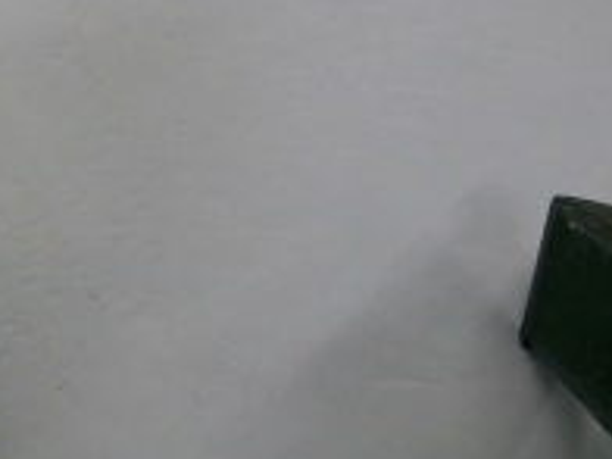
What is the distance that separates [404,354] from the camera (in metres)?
0.102

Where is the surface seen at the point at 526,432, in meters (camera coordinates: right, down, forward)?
(0.030, 0.028, 0.101)

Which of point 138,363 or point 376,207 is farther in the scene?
point 376,207

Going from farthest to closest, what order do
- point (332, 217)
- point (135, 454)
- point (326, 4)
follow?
point (326, 4)
point (332, 217)
point (135, 454)

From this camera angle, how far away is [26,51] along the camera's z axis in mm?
112

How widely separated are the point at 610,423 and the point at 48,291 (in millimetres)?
73

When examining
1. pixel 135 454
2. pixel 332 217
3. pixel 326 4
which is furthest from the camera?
pixel 326 4

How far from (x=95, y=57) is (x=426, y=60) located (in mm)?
60

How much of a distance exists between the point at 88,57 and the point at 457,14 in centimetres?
7.0

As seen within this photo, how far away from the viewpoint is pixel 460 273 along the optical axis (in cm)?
11.1

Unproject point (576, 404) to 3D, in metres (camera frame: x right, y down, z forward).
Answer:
(0.038, 0.025, 0.105)

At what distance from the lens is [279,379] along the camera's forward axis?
96mm

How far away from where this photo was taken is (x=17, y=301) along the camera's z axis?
0.092m

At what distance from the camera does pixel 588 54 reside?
5.42 inches

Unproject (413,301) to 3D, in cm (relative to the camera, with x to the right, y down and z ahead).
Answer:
(1.6, 1.1, 10.7)

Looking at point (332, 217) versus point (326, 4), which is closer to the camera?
point (332, 217)

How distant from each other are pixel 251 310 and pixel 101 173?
1.28 inches

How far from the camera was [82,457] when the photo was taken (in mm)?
85

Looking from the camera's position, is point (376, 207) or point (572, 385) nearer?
point (572, 385)

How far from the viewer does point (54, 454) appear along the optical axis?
85 millimetres

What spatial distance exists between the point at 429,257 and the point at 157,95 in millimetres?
52

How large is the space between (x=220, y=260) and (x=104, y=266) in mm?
18

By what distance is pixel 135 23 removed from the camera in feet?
0.392
